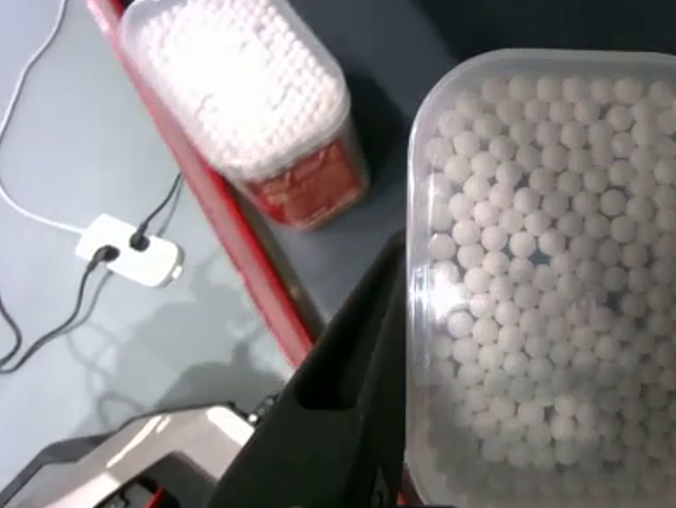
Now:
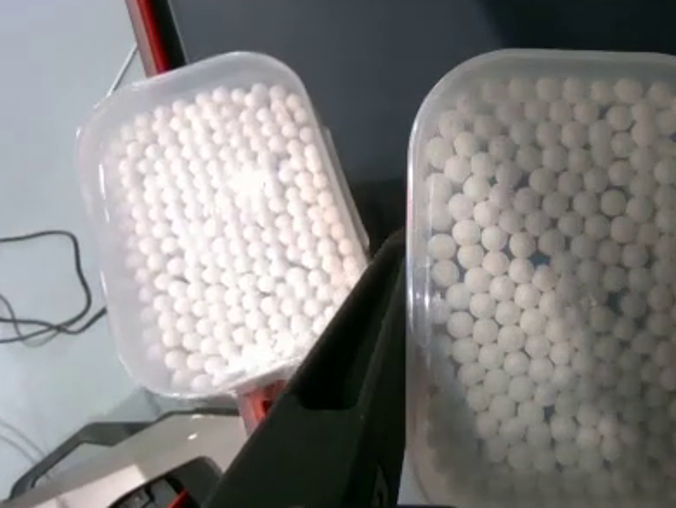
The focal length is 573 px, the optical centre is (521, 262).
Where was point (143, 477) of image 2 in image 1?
[115, 483]
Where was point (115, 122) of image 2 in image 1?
[137, 19]
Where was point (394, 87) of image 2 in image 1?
[316, 18]
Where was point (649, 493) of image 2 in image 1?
moved
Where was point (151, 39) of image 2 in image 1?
[111, 1]
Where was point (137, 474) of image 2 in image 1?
[109, 481]
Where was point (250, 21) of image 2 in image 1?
out of view
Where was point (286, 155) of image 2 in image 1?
[261, 26]
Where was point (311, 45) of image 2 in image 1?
out of view
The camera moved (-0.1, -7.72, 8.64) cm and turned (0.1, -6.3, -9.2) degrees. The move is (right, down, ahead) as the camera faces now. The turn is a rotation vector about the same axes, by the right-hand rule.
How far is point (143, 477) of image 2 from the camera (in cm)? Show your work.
Same point in image 1: (115, 483)
Lens distortion: small
Without the rotation = (115, 483) rotated by (-0.1, 6.3, 9.2) degrees = (176, 410)
Shift in y = 410 − 477 = -67 px
Pixels from centre = 410 − 262 = 148 px
Depth = (focal length × move down − pixels from centre × move ahead) ÷ shift = (573 × (-7.72) − 148 × 8.64) ÷ (-67) = (-4423.56 − 1278.72) ÷ (-67) = -5702.28 ÷ (-67) = 85.1 cm
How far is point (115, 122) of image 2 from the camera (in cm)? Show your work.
Same point in image 1: (137, 19)
Lens distortion: small
Without the rotation = (137, 19) rotated by (-0.1, 6.3, 9.2) degrees = (262, -15)
Shift in x = 262 − 115 = 147 px
Pixels from centre = 262 − 521 = -259 px
Depth = (focal length × move right − pixels from centre × move ahead) ÷ shift = (573 × (-0.1) − (-259) × 8.64) ÷ 147 = (-57.3 − (-2237.76)) ÷ 147 = 2180.46 ÷ 147 = 14.8 cm
